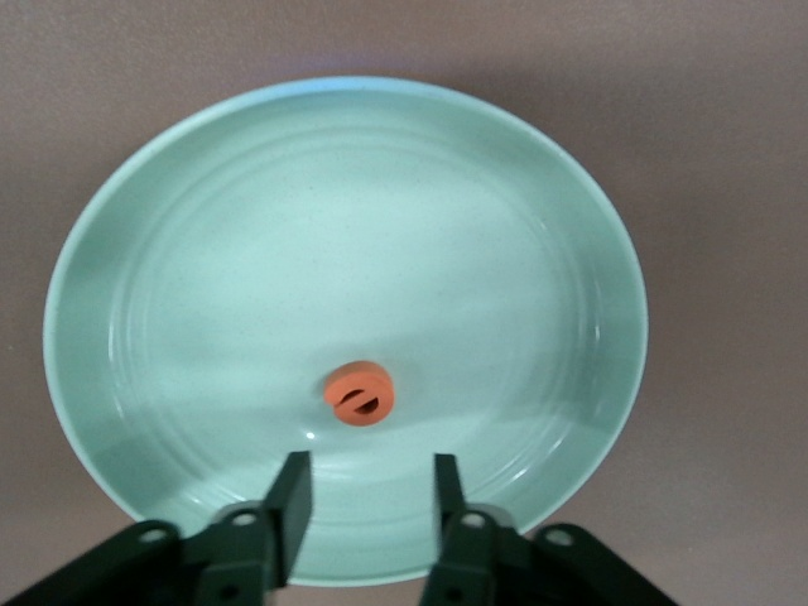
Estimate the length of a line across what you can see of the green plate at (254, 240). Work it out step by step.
Actual size ~ 19.3 cm
Opposite edges: (81, 217), (618, 436)
Apparent size = sqrt((618 - 81)**2 + (436 - 217)**2) = 580 px
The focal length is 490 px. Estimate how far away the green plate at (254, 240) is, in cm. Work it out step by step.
Depth = focal length * actual size / apparent size = 490 * 19.3 / 580 = 16.3 cm
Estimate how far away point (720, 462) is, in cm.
24.1
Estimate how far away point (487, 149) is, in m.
0.14
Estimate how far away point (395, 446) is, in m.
0.21
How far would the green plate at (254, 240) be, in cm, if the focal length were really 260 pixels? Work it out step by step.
Depth = focal length * actual size / apparent size = 260 * 19.3 / 580 = 8.7 cm
